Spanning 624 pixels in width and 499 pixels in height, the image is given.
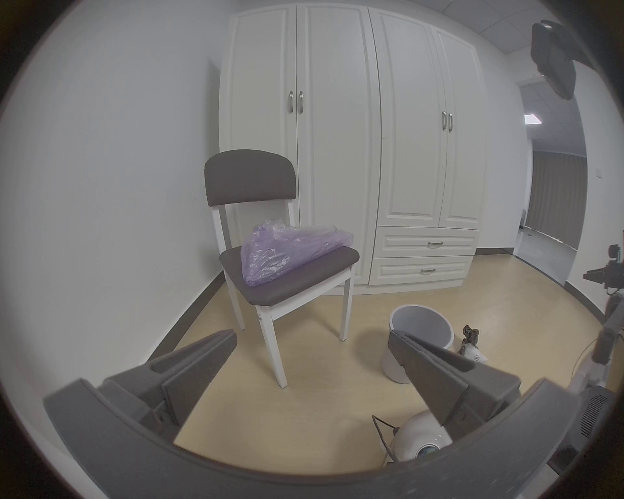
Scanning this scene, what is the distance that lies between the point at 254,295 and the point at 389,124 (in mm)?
907

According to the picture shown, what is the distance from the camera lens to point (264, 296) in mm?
336

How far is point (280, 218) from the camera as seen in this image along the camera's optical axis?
32.54 inches

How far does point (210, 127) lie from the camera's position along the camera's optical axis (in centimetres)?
88.3

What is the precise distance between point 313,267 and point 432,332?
1.746 ft

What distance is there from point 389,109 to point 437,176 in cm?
42.3

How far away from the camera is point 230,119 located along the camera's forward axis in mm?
645

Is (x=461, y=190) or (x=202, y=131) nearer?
(x=461, y=190)

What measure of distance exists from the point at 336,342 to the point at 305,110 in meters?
1.07

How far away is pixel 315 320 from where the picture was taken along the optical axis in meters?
0.83

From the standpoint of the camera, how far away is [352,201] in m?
0.80

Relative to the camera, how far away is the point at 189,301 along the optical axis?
77.3 centimetres

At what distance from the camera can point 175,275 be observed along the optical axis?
68.9 cm

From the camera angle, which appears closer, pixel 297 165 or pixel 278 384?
pixel 278 384

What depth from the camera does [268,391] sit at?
1.584 feet

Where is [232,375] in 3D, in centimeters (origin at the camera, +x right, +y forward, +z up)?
(-31.0, 52.9, -49.5)

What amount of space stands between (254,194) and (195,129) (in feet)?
2.31

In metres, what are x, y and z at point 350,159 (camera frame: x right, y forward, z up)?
(0.182, 0.721, 0.428)

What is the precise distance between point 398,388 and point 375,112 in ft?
3.84

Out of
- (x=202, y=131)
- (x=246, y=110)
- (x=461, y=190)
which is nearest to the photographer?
(x=246, y=110)

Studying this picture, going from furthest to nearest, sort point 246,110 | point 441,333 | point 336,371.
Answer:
point 246,110 > point 336,371 > point 441,333

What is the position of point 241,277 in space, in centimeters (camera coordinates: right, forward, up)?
(-17.6, 40.2, -6.8)

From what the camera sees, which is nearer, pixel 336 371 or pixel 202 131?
pixel 336 371
